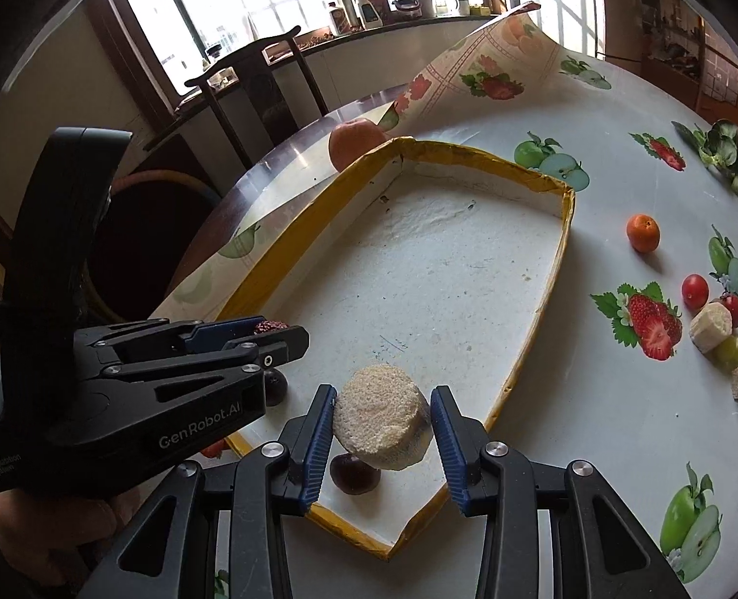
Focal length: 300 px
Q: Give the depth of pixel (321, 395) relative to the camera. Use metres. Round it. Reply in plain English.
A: From where the picture was taken, pixel (321, 395) is about 0.11 metres away.
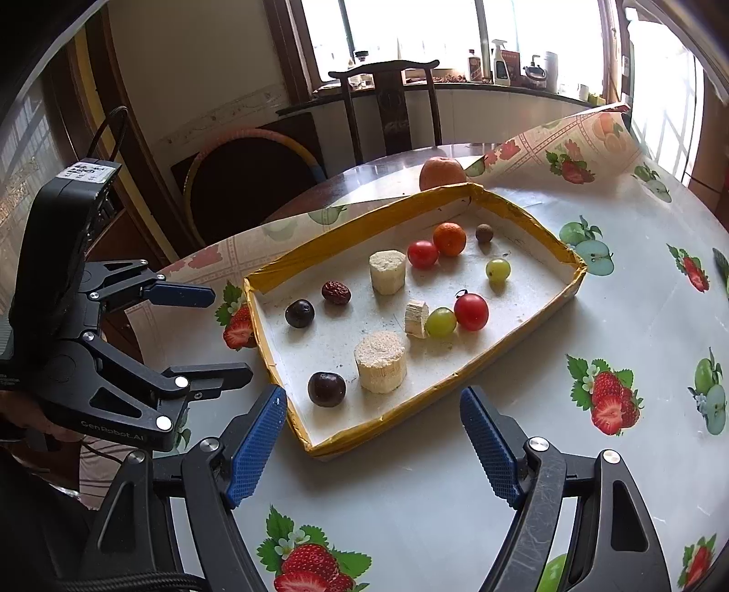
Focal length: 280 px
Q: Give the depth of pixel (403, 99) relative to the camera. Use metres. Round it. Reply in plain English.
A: From where the picture was taken, pixel (403, 99) is about 0.92 metres away.
